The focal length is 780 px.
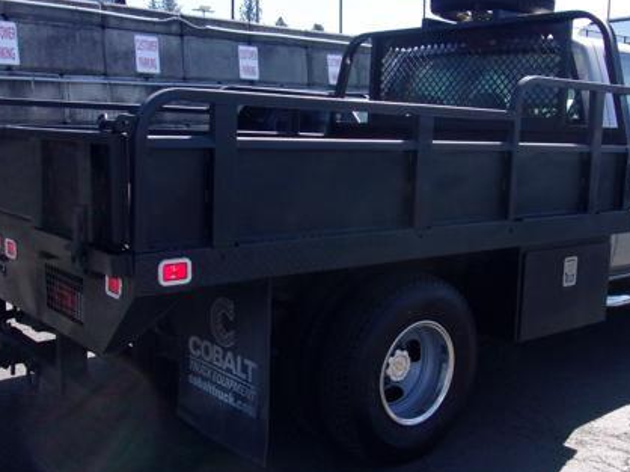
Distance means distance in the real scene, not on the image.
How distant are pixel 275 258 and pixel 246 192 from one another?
0.28 m

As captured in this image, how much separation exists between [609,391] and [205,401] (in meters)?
2.69

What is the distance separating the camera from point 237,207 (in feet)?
9.14

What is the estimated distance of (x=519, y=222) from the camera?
12.4ft

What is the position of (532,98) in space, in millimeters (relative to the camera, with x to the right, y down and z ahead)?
(1314, -828, 4617)

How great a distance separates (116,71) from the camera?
1269 centimetres

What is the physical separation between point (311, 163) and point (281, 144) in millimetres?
175

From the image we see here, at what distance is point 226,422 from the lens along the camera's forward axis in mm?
3346

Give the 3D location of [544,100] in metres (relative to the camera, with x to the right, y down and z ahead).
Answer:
(1.37, -0.81, 4.56)

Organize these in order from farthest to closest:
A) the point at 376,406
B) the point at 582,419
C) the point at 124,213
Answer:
the point at 582,419
the point at 376,406
the point at 124,213

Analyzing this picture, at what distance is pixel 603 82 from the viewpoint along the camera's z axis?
4.67 metres

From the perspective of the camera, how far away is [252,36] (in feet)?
48.3

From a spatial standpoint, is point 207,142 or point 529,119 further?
point 529,119

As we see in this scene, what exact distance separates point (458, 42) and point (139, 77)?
8.90m

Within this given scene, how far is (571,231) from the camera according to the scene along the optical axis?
13.4 feet

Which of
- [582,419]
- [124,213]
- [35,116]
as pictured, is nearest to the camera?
[124,213]

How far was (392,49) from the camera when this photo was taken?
552cm

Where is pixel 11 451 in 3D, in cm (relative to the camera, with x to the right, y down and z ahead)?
(-145, 103, 380)

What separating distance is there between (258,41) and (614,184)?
11.3 metres

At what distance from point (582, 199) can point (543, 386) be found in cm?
136

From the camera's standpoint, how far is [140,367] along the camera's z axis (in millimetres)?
4186

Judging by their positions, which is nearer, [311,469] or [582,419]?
[311,469]

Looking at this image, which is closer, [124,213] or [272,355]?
[124,213]
